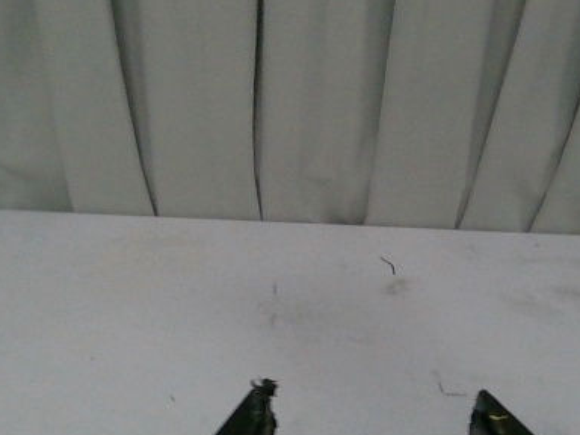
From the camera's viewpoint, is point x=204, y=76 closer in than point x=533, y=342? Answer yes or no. No.
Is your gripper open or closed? Open
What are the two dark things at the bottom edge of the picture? Your gripper's fingertips
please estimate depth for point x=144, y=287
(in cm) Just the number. 58.7
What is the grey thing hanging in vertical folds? A curtain
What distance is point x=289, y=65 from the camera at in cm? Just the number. 59.6
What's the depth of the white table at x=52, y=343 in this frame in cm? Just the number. 51.1
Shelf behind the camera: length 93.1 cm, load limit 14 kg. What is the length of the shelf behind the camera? 93.1 cm
